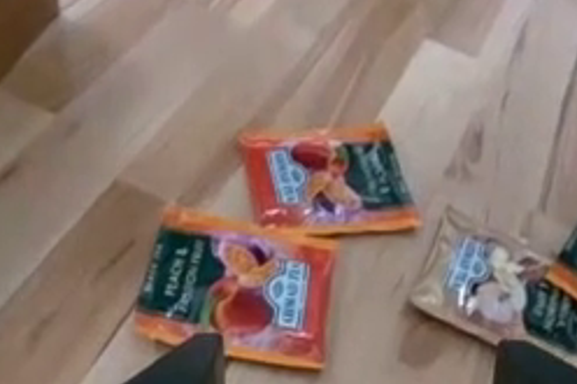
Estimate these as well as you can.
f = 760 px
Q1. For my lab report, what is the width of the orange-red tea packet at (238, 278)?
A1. About 73 mm

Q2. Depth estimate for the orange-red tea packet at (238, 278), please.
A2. About 309 mm

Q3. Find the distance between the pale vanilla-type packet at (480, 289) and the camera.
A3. About 326 mm

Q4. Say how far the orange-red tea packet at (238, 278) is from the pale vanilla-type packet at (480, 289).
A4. About 105 mm

